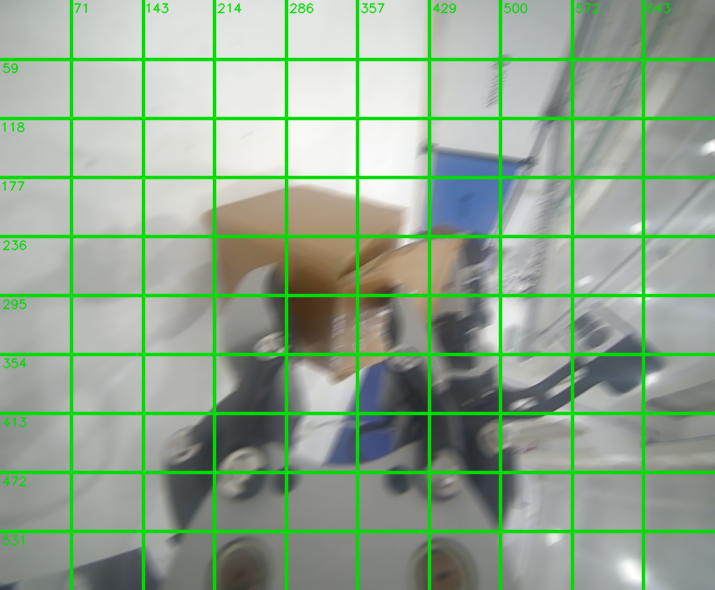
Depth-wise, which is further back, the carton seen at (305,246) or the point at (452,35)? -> the point at (452,35)
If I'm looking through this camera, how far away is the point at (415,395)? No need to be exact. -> 81 mm
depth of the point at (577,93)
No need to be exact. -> 3688 mm
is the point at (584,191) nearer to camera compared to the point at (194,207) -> no
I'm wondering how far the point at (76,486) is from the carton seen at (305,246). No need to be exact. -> 149 mm
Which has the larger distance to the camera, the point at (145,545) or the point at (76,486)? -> the point at (145,545)
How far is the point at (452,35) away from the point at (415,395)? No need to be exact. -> 3233 mm
